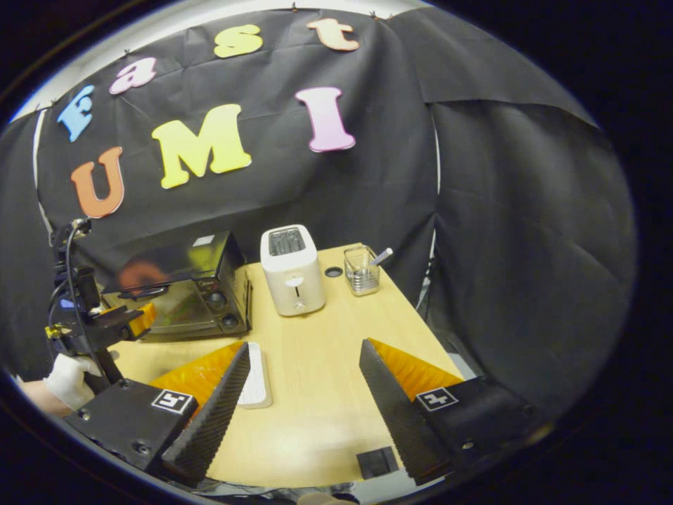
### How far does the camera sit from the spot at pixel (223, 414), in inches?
2.7 in

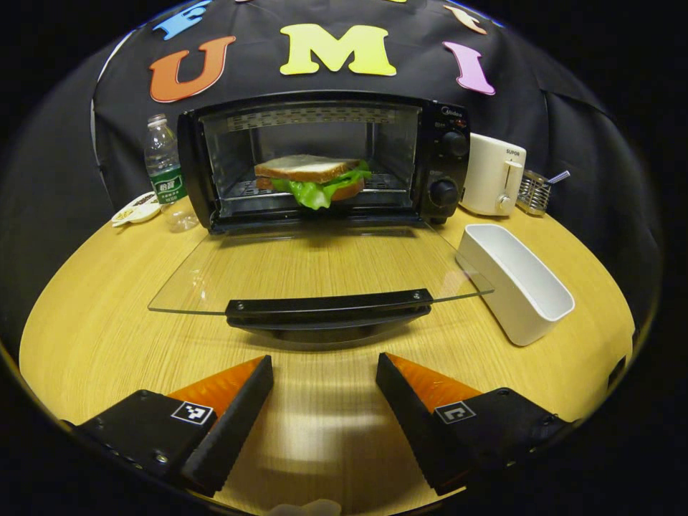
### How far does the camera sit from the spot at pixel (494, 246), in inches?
8.3 in

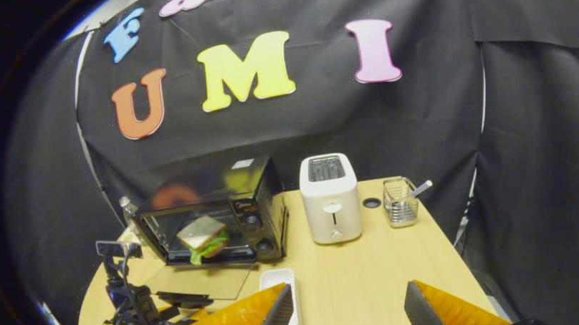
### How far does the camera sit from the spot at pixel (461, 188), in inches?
31.7 in

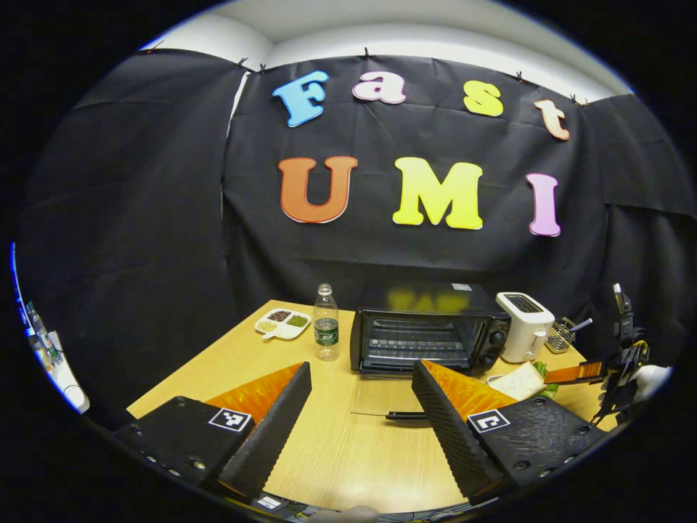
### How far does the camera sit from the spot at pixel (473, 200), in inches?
29.5 in

